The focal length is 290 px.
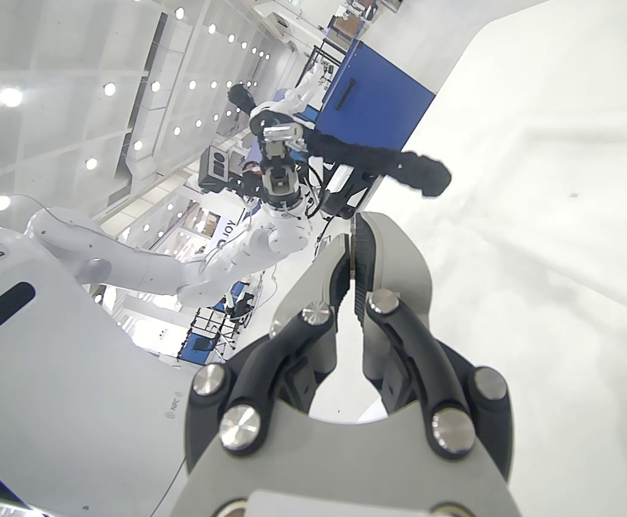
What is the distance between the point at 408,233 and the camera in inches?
21.06

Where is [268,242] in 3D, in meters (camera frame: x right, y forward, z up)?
(-0.081, 0.535, 0.030)

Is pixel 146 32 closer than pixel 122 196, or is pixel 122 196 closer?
pixel 146 32

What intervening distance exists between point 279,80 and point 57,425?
22.885 feet

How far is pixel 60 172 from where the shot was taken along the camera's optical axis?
3827mm

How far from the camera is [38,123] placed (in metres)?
3.215

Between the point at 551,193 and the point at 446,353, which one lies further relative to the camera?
the point at 551,193

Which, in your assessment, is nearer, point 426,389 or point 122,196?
point 426,389

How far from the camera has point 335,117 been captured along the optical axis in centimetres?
123.2

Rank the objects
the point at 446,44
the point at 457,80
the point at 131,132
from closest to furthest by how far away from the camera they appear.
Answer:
the point at 457,80 < the point at 446,44 < the point at 131,132

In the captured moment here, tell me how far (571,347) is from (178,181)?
6483 mm

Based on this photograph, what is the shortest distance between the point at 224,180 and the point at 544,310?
42.1 cm

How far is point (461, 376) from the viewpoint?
7.3 centimetres

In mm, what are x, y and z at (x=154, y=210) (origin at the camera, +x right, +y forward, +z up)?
(-2901, 5380, 884)

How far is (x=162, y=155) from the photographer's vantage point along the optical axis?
227.26 inches

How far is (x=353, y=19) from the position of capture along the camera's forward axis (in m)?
5.182

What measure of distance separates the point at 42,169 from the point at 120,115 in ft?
4.588

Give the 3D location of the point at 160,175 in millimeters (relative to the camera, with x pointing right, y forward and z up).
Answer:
(-3005, 5717, 1635)

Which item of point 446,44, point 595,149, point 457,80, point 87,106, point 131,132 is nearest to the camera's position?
point 595,149

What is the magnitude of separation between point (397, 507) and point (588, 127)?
41.3cm

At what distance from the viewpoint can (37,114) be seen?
3.146 meters

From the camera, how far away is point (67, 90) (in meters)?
3.345

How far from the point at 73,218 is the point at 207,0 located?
6327 millimetres
